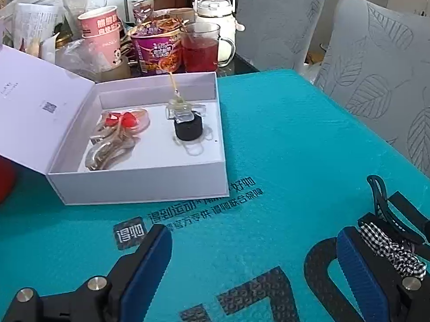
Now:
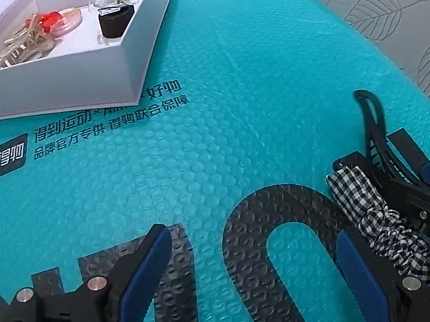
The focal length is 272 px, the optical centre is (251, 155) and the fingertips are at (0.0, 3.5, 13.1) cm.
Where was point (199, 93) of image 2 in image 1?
[268, 186]
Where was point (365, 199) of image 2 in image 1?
[377, 240]
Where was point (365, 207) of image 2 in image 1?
[378, 244]
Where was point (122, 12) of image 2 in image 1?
[194, 121]
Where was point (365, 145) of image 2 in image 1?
[374, 208]
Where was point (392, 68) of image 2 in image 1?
[387, 148]
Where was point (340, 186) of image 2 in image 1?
[363, 235]
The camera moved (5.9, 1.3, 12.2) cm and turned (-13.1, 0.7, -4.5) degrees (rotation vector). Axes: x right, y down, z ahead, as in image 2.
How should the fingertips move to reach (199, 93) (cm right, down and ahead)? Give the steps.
Match in image 1: (268, 186)
Lens distortion: small
With the camera's turn undone = (268, 186) rotated by (13.1, -0.7, 4.5) degrees = (265, 125)
Parallax in x = 265 - 199 = 66 px
Pixels from centre = 265 - 251 = 14 px
Depth = (focal length · move right - pixels from centre · move ahead) / parallax = (272 · 5.9 - 14 · 12.2) / 66 = (1604.8 - 170.8) / 66 = 1434 / 66 = 21.7 cm
Right of the camera ≈ -4.3 cm
Down from the camera ≈ -5.2 cm
From the fingertips = (right, down, depth) - fingertips = (-4.3, -5.2, 21.7) - (0.0, 3.5, 13.1) = (-4.3, -8.7, 8.6) cm
Is that point where the fingertips would close? no
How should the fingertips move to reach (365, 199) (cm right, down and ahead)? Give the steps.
Match in image 1: (377, 240)
Lens distortion: too large to triangulate
Depth ≈ 14.7 cm
Right of the camera ≈ 6.6 cm
Down from the camera ≈ 2.5 cm
From the fingertips = (right, down, depth) - fingertips = (6.6, 2.5, 14.7) - (0.0, 3.5, 13.1) = (6.6, -1.0, 1.6) cm
Is that point where the fingertips would close? no
